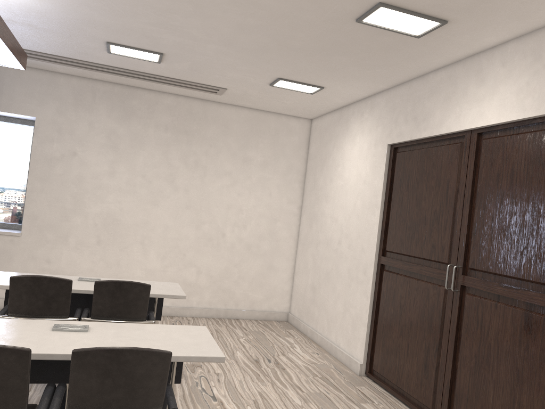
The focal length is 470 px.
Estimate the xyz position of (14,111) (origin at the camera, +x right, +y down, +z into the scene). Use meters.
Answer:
(-3.10, -1.12, 5.68)

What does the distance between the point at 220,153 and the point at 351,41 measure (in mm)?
3095

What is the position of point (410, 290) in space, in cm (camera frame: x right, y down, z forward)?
(123, 76, 421)

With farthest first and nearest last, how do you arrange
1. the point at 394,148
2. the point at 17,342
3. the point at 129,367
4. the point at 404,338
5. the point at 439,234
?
the point at 394,148 → the point at 404,338 → the point at 439,234 → the point at 17,342 → the point at 129,367

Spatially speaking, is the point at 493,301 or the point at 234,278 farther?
the point at 234,278

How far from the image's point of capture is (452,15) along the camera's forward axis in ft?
10.1

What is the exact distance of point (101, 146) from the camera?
599cm

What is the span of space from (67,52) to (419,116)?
361 cm

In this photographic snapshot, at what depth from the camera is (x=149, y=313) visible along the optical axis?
361 centimetres

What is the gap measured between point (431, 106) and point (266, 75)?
173 centimetres

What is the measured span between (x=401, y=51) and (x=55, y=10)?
280cm

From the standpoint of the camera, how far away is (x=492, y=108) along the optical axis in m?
3.44

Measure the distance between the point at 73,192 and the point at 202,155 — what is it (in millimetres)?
1690

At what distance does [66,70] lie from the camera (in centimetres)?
567

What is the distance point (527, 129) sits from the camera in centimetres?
320

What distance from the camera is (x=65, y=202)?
5.87m

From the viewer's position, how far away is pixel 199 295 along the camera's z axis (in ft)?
21.0

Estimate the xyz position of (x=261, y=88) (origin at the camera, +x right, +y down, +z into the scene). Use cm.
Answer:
(-13, -134, 543)

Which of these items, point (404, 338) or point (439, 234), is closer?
point (439, 234)

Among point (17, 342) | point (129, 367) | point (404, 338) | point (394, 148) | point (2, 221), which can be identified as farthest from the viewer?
point (2, 221)

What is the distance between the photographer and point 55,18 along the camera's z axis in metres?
3.98

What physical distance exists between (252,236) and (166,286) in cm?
263

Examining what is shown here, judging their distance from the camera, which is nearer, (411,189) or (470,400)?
(470,400)
